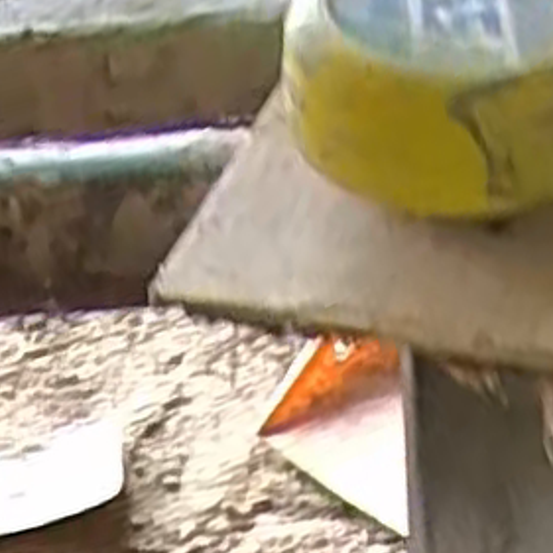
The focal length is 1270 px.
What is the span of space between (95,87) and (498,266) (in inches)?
5.85

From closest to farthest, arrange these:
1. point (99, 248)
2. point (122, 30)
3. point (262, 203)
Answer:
point (262, 203)
point (99, 248)
point (122, 30)

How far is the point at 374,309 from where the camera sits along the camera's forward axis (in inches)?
9.45

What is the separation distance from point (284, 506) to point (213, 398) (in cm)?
22.9

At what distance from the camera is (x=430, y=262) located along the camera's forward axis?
248mm

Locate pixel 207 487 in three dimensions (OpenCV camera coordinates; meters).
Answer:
(-0.092, 0.282, 1.682)

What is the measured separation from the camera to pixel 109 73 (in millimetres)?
345

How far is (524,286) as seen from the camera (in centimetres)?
24.1

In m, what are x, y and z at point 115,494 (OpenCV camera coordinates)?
(-0.214, 0.289, 1.654)

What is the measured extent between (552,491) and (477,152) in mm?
76

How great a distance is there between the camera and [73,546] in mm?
1607

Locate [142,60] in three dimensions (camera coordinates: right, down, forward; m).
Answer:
(-0.036, -0.058, 0.345)

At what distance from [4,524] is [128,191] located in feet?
4.715

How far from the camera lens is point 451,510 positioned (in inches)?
10.15

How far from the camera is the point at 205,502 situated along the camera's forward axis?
165.9 centimetres

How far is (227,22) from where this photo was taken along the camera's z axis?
356 millimetres

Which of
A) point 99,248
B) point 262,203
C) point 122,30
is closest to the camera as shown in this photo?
point 262,203

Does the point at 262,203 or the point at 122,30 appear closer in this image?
the point at 262,203

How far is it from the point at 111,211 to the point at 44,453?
1500 millimetres

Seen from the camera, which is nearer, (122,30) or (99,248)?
(99,248)

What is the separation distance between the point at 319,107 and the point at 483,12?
3.6 centimetres

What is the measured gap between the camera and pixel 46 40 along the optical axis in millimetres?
350
